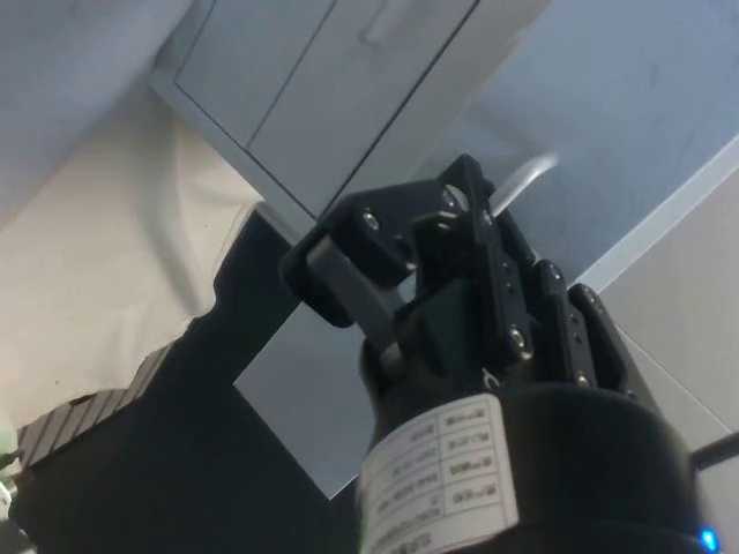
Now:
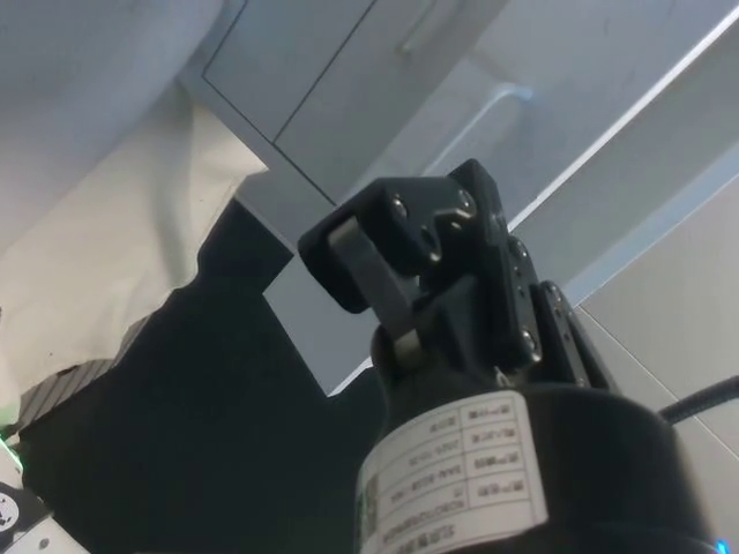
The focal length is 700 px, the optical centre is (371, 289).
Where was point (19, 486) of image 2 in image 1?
[3, 519]
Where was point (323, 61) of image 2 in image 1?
[289, 65]
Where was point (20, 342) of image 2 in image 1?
[14, 368]
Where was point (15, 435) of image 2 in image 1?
[13, 464]
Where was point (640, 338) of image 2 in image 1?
[697, 374]
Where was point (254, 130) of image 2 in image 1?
[224, 142]
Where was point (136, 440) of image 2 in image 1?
[156, 473]
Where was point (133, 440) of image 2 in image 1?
[153, 473]
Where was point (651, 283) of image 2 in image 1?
[707, 313]
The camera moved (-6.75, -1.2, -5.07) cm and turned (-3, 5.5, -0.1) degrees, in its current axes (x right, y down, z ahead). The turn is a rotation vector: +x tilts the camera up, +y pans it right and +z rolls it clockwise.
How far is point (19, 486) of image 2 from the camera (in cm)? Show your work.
Same point in image 1: (3, 519)
Lens distortion: small
Corrected for the turn = (3, 519) rotated by (3, -5.5, 0.1) degrees = (-81, 490)
Disparity in x = -81 - 19 = -100 px
Pixels from centre = -81 - 371 = -452 px
Depth = (focal length * move right - pixels from centre * move ahead) / disparity = (700 * (-6.75) - (-452) * (-5.07)) / (-100) = (-4725 - 2291.64) / (-100) = -7016.64 / (-100) = 70.2 cm
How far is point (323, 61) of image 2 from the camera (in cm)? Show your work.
Same point in image 1: (289, 65)
Lens distortion: small
Corrected for the turn = (289, 65) rotated by (3, -5.5, 0.1) degrees = (218, 20)
Disparity in x = 218 - 323 = -105 px
Pixels from centre = 218 - 371 = -153 px
Depth = (focal length * move right - pixels from centre * move ahead) / disparity = (700 * (-6.75) - (-153) * (-5.07)) / (-105) = (-4725 - 775.71) / (-105) = -5500.71 / (-105) = 52.4 cm
